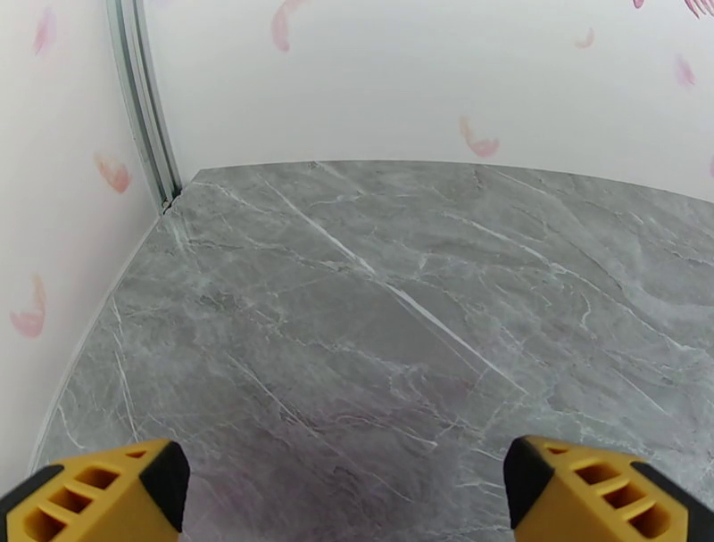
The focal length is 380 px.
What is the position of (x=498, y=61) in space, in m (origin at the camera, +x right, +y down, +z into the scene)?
(0.168, -0.246, 0.339)

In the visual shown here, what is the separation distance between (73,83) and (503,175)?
0.492m

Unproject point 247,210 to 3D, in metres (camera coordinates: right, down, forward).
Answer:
(-0.103, -0.072, 0.370)

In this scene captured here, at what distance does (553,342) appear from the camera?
0.765 ft

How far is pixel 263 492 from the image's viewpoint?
0.173 meters

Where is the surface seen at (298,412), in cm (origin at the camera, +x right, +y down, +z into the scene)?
(-2.9, 7.7, 21.0)

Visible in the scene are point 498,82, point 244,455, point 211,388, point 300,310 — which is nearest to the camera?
point 244,455

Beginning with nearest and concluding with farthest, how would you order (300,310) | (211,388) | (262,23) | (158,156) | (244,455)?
(244,455) < (211,388) < (300,310) < (262,23) < (158,156)

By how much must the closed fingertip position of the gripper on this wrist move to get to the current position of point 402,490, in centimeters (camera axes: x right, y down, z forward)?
(2.6, 6.1, 8.1)

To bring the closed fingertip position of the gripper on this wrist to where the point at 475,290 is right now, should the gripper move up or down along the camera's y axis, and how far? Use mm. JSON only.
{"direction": "up", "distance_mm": 42}

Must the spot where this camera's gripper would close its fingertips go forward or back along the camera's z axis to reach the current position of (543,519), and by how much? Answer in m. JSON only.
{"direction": "back", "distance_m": 0.025}

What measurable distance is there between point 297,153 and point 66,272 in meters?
0.300

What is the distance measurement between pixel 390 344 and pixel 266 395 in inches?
3.39

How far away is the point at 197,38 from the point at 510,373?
450mm

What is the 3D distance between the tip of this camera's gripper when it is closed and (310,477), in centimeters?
10.8

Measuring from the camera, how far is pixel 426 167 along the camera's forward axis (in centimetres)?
42.2

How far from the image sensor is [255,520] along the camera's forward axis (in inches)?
6.32

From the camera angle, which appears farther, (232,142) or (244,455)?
(232,142)

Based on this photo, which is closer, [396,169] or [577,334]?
[577,334]

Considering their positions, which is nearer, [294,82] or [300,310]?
[300,310]

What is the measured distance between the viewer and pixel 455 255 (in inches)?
11.99

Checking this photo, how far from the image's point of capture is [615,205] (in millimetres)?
365

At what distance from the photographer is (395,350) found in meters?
0.240

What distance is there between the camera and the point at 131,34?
29.3cm

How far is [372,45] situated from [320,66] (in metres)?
0.062

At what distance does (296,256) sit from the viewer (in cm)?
31.2

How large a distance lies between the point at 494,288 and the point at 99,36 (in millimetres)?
469
